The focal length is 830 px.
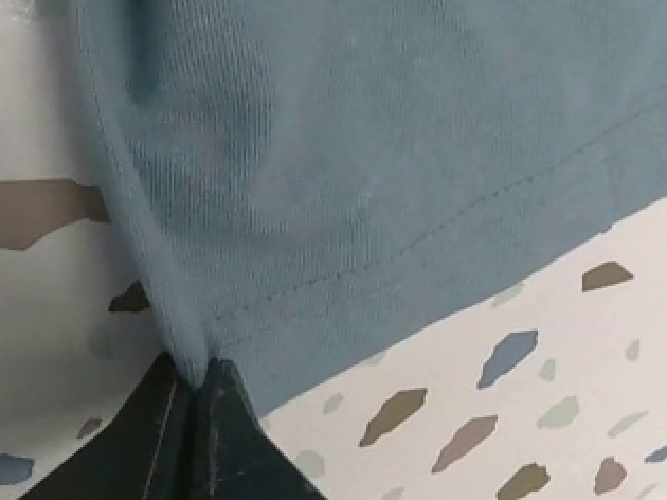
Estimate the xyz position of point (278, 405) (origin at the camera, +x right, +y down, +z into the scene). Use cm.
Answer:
(-1.1, 3.1, 16.3)

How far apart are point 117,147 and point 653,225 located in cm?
13.8

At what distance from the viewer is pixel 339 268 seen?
6.05 inches

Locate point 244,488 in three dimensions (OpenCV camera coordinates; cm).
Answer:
(-0.9, 2.5, 8.6)

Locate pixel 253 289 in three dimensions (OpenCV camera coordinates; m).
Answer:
(-0.015, 0.007, 0.146)

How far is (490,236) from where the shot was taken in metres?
0.172

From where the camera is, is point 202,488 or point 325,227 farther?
point 325,227

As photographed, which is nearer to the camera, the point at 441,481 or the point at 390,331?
the point at 390,331

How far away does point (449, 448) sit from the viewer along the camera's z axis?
21.1cm

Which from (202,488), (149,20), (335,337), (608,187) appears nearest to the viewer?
(202,488)

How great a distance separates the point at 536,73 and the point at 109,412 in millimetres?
99

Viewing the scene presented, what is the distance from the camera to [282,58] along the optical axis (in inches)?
4.85

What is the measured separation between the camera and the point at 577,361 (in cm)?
22.0

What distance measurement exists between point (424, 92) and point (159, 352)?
0.213 feet

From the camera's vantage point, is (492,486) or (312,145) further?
(492,486)

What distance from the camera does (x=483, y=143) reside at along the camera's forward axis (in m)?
0.157

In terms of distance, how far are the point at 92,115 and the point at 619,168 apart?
0.384 feet

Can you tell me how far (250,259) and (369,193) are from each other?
25 mm

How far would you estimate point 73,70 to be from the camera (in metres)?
0.111

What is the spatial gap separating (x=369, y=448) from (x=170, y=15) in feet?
0.382

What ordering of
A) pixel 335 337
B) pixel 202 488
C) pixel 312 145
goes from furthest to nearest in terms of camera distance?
1. pixel 335 337
2. pixel 312 145
3. pixel 202 488

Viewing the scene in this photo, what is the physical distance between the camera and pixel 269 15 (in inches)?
4.66

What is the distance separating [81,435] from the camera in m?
0.146
